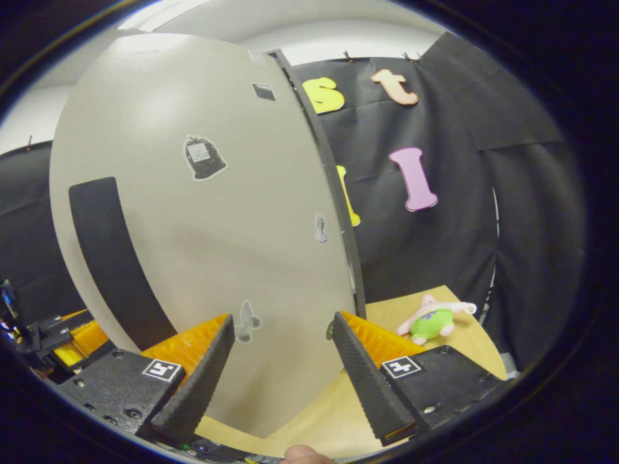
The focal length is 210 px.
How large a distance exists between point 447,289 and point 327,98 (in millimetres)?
1110

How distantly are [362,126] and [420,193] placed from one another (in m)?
0.423

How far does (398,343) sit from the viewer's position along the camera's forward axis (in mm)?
95

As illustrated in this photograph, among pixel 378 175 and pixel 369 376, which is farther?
pixel 378 175

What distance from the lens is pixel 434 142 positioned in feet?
2.459

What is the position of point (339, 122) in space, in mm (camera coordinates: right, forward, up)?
(158, 825, 572)

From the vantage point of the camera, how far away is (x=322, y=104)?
818mm

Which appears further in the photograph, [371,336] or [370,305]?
[370,305]

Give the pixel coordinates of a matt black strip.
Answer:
(115, 258)

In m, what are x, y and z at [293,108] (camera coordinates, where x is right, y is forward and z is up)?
(-0.018, 0.302, 0.245)

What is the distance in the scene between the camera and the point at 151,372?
43 millimetres

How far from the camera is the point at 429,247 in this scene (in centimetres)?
84.2

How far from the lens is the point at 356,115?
809mm

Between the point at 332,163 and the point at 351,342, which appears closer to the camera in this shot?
the point at 351,342

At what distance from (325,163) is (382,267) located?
2.265ft

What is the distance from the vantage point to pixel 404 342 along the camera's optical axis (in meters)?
0.095

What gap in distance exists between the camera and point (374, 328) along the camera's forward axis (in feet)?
0.379

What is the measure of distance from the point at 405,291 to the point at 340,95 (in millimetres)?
1112
